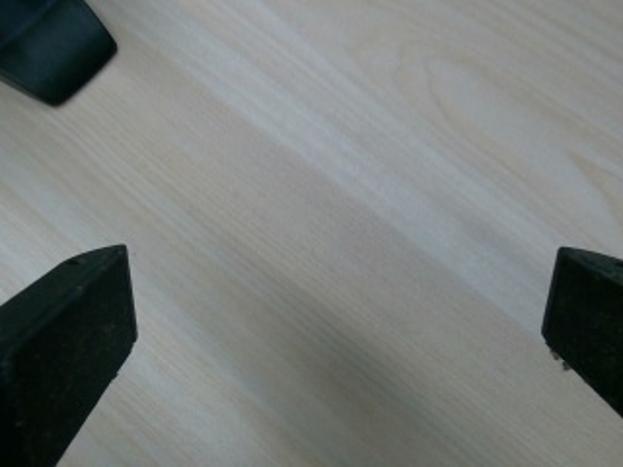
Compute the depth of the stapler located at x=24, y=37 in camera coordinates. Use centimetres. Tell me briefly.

Seen from the camera, the stapler located at x=24, y=37 lies at a depth of 16.3 centimetres.

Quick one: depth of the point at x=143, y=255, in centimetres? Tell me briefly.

From where the picture was taken, the point at x=143, y=255 is about 15.7 centimetres away.

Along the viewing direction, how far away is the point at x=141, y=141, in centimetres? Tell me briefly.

Measured from the camera, the point at x=141, y=141 is 16.9 centimetres away.

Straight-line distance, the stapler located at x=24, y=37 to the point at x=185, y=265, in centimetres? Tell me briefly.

The distance separating the stapler located at x=24, y=37 and the point at x=185, y=265 is roughly 11.2 centimetres.

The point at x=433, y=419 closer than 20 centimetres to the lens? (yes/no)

yes

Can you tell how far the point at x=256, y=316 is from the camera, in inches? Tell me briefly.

The point at x=256, y=316 appears at a camera distance of 6.0 inches.

